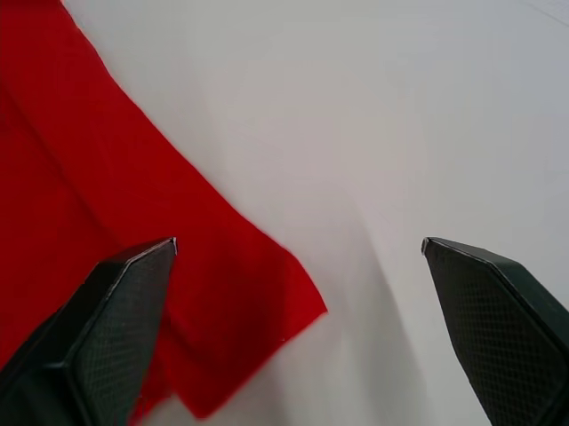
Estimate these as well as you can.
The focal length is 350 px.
Where along the depth axis is point (229, 163), counting from the camera? I need it in cm. Reply in plain English. Answer: 13.4 centimeters from the camera.
Which one is closer to the lens, point (229, 206) or point (436, 264), in this image? Reply in plain English. Answer: Pretty sure it's point (436, 264).
Is point (161, 145) or is point (316, 280) the farther one from the camera? Reply in plain English. Answer: Point (161, 145) lies farther out.
Depth estimate for point (306, 330), please. I need it in cm. Reply in plain English. Answer: 10.9 centimeters from the camera.
Need depth of point (108, 339) from the camera. I need it in cm. Reply in plain English. Answer: 6.1 centimeters.
